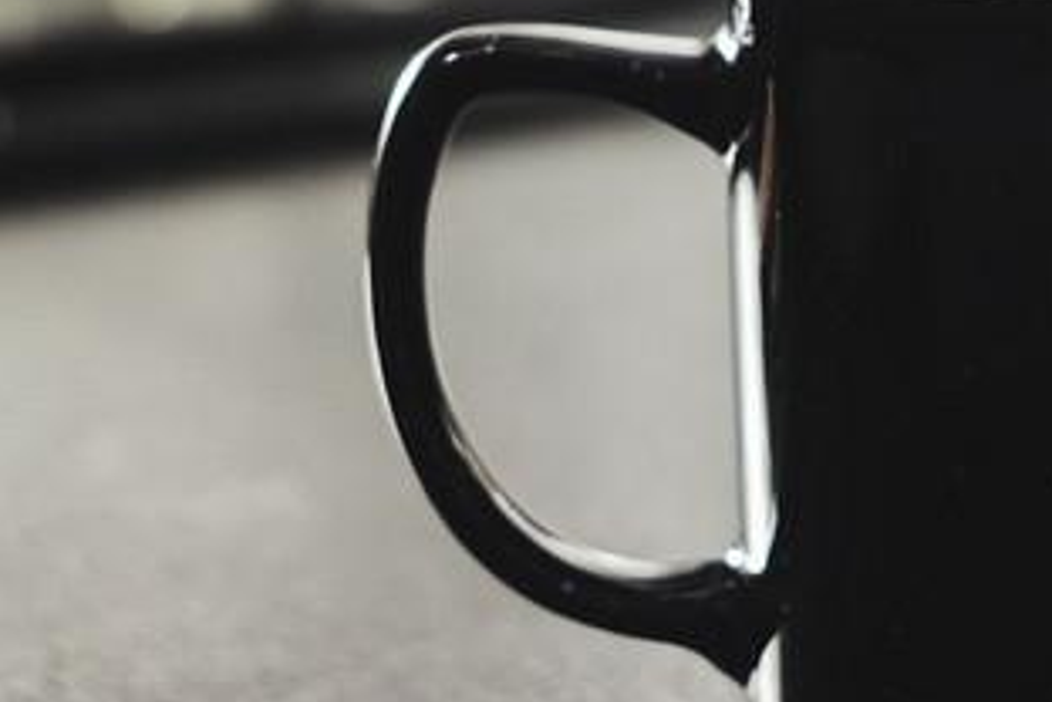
depth of the mug handle located at [409, 339] (millimetres) = 407
point [986, 592] depth from viewpoint (millimetres) = 387
est. distance point [986, 592] to the mug handle located at [409, 339] (millimetres) = 60
point [210, 599] rearward offset from point [746, 592] (millimetres) = 74
